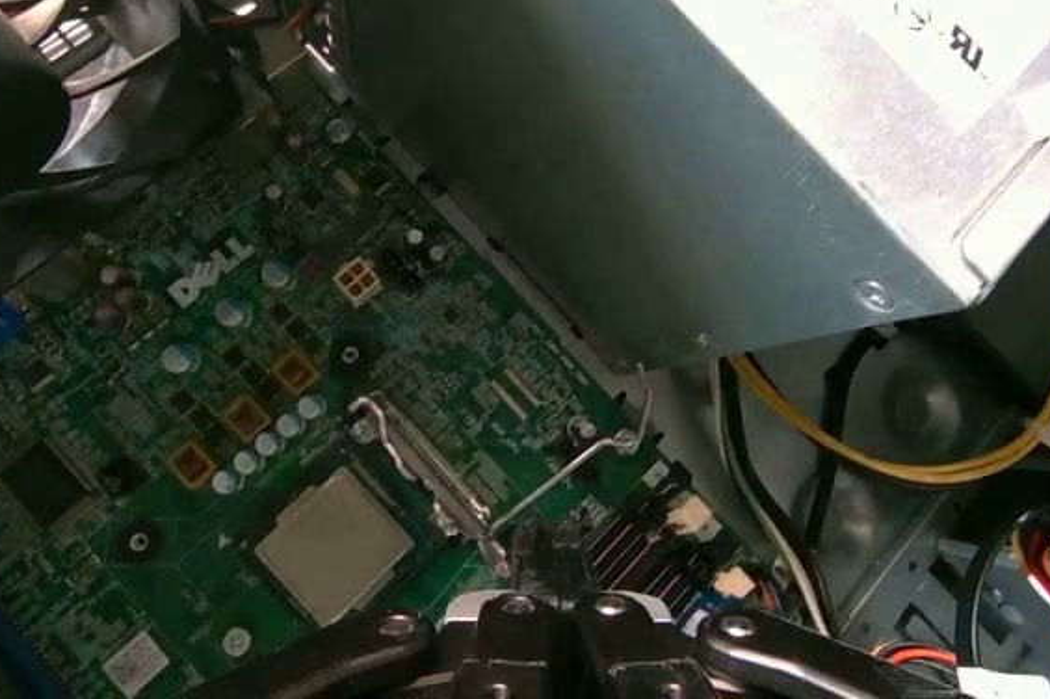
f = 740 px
the cpu width estimate:
3.6 cm
farther from viewpoint the grey power-supply box vs the cpu:
the cpu
the case fan depth:
12.3 cm
